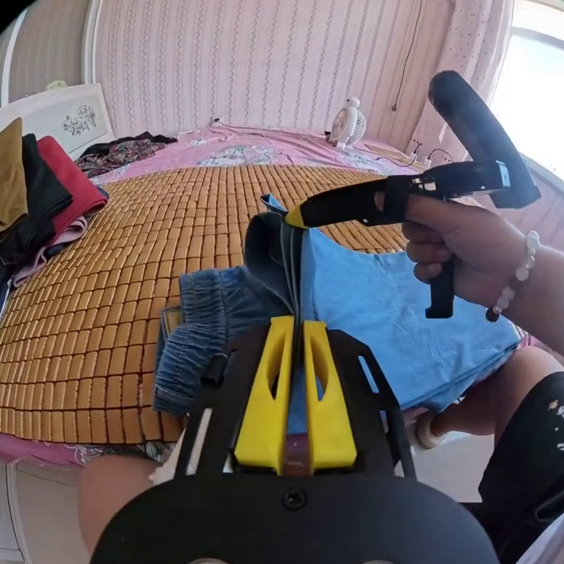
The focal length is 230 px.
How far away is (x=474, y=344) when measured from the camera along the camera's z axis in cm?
33.9

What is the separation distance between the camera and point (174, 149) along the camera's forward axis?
1.234m

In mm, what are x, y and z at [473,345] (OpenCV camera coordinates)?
(370, 110, 338)

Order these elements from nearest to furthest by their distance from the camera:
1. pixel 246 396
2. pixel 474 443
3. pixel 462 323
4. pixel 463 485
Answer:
1. pixel 246 396
2. pixel 462 323
3. pixel 463 485
4. pixel 474 443

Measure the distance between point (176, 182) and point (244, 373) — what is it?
35.08 inches

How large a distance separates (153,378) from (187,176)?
808 millimetres

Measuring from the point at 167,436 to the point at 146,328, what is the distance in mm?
172

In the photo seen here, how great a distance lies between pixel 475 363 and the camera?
0.993 ft

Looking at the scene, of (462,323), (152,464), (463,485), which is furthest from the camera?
(463,485)

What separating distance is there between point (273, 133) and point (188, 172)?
1.094 m

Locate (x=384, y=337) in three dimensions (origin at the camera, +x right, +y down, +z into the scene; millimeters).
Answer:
(165, 85, 339)

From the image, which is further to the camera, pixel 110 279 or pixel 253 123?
pixel 253 123

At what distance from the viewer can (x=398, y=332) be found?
1.147 ft

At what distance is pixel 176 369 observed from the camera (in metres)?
0.234

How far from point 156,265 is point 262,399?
1.453 ft

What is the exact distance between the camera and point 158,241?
50.0 centimetres

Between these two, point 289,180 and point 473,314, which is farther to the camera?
point 289,180

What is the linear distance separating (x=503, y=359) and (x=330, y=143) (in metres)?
1.649

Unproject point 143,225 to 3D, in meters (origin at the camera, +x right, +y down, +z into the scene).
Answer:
(-0.370, -0.160, 0.557)

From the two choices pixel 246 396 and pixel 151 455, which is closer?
pixel 246 396

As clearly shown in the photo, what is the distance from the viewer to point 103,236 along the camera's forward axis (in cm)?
52.5

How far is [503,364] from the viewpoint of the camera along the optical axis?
0.354m

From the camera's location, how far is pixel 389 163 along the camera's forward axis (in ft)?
4.399
